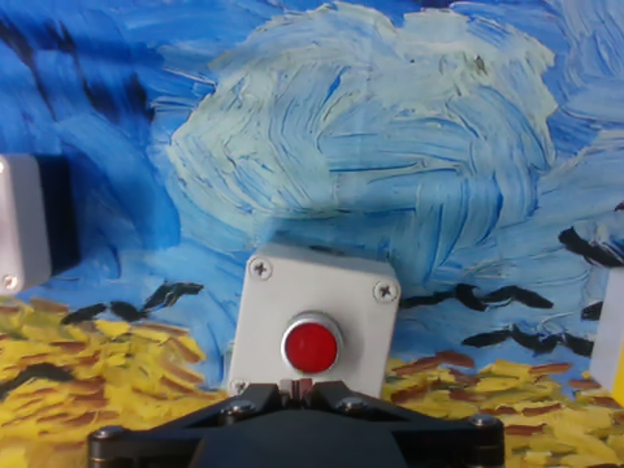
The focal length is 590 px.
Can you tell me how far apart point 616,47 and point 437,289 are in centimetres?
17.1

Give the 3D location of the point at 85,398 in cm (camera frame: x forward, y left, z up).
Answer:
(37.7, 14.5, -10.5)

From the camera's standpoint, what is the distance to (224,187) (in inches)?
13.92

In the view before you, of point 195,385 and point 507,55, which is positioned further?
point 195,385

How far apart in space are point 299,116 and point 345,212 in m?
0.06

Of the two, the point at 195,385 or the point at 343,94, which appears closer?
the point at 343,94

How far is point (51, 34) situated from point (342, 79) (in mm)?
174

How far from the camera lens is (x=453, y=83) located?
0.34 meters

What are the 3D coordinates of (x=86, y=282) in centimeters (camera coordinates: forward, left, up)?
(36.6, 14.1, -3.0)

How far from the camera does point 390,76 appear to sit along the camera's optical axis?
1.120 ft

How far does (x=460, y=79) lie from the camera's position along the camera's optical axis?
1.116 ft

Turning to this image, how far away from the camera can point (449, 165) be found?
347mm

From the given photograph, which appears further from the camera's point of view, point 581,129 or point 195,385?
point 195,385

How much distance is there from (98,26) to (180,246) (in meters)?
0.14

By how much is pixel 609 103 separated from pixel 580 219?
0.07 m

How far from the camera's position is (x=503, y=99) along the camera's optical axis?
1.119ft

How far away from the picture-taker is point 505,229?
35.1cm

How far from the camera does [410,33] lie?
338 millimetres

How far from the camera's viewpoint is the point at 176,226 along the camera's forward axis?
1.176 ft

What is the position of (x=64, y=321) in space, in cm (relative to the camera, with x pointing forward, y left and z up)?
(37.0, 15.6, -5.5)

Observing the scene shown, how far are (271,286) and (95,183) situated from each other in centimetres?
14.8
